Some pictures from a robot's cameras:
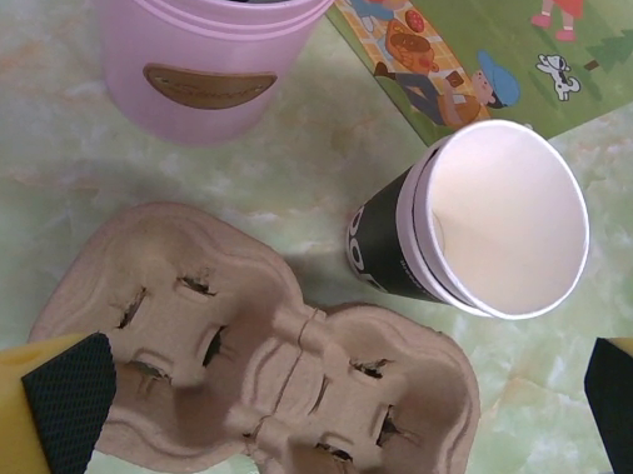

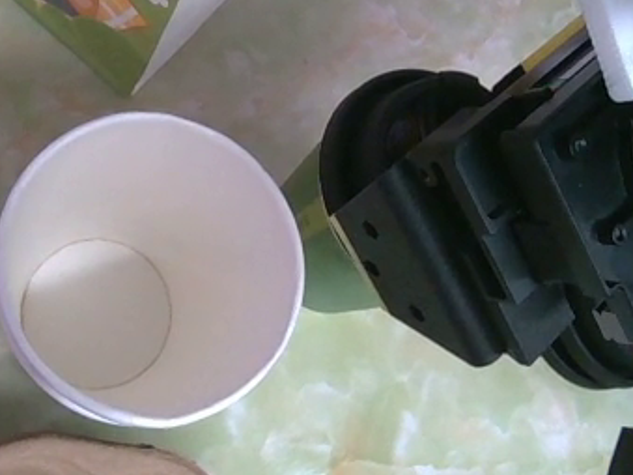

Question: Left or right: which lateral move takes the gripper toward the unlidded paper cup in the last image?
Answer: left

